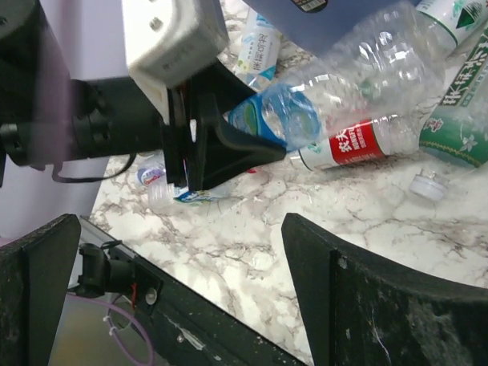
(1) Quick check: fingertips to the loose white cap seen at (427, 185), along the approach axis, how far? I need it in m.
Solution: about 0.125 meters
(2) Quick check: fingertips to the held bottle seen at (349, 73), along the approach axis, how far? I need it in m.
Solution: about 0.152 meters
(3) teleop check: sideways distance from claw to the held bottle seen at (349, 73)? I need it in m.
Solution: right: 0.130 meters
